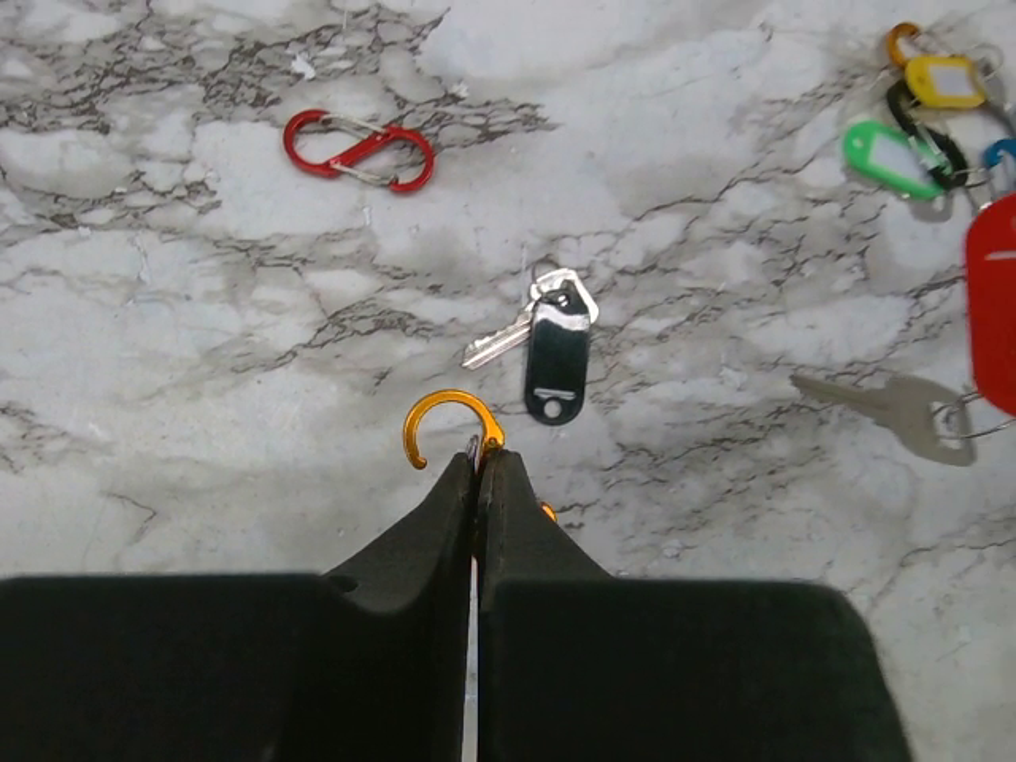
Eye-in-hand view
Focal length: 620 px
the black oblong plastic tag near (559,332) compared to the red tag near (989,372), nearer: The red tag.
